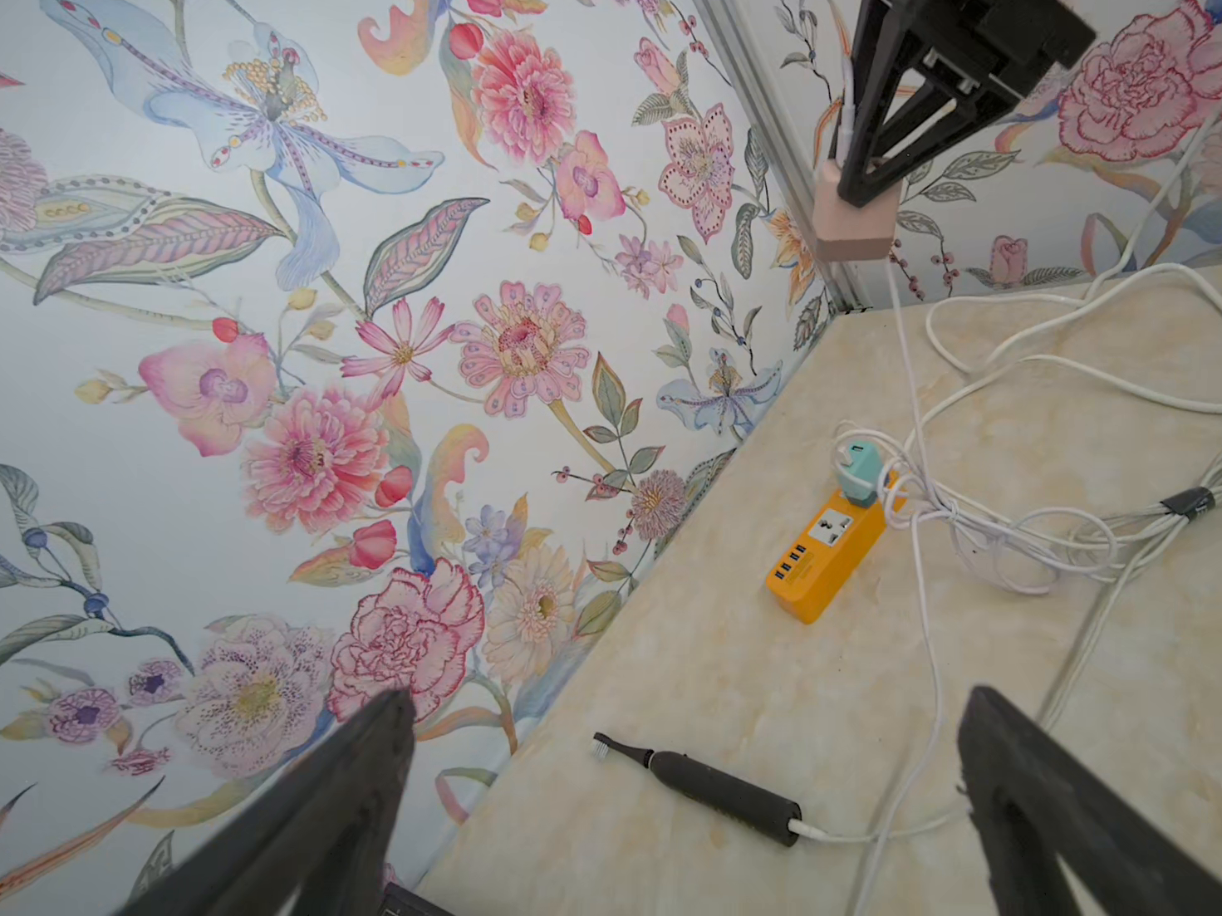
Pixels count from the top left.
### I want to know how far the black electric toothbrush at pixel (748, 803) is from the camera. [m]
roughly 0.390 m

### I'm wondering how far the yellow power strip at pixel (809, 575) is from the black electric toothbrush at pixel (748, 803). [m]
roughly 0.174 m

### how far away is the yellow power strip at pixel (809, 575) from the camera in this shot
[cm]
roughly 50.0 cm

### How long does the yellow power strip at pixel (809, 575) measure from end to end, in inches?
roughly 4.5 in

